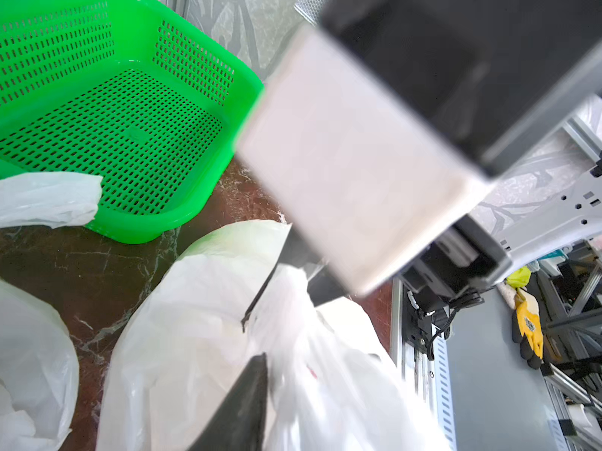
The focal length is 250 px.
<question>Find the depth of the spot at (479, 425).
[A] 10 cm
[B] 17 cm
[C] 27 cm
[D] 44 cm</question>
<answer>D</answer>
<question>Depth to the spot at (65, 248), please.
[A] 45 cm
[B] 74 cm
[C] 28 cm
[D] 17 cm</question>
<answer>C</answer>
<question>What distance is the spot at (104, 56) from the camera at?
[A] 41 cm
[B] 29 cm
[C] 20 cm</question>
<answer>A</answer>
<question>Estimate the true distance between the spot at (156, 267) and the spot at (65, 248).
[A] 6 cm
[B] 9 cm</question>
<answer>B</answer>
